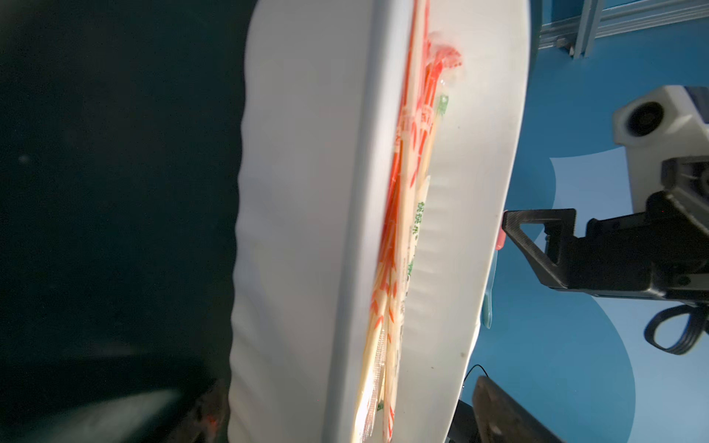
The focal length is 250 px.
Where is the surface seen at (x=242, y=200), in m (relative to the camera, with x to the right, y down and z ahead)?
(-0.036, -0.010, 0.081)

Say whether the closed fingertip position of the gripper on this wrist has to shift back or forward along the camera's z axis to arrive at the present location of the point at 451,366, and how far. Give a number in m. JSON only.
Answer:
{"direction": "forward", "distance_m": 0.104}

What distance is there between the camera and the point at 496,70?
0.138 meters

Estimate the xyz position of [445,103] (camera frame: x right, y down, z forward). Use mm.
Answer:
(61, -77, 158)

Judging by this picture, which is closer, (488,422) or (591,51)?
(488,422)

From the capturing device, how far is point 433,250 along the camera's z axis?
7.84 inches

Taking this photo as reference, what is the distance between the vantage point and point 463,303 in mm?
192

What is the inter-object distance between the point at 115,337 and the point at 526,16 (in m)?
0.197

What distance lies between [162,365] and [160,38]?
8.6cm

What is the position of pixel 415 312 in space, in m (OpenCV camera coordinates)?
(0.055, 0.065, 0.212)

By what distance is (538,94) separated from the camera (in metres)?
0.558

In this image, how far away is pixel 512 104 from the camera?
0.148 metres

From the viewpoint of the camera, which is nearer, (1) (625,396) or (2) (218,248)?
(2) (218,248)

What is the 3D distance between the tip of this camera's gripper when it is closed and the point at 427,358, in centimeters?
13.8

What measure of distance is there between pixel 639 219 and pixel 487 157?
0.425ft

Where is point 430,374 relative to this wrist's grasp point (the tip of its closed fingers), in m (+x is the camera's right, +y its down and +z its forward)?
(0.066, 0.059, 0.108)

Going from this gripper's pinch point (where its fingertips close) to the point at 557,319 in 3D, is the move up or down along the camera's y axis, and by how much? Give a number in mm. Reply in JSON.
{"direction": "down", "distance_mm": 137}

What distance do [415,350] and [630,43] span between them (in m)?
0.735

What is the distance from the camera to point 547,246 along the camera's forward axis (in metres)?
0.213

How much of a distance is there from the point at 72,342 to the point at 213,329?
35 millimetres

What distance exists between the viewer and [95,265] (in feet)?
0.199

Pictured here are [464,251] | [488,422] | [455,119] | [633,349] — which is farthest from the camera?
[633,349]

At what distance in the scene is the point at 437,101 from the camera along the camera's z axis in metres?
0.152

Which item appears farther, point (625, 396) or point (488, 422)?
point (625, 396)

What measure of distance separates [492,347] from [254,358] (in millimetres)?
720

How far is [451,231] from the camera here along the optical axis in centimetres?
19.0

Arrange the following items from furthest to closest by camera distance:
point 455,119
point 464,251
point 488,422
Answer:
point 464,251, point 455,119, point 488,422
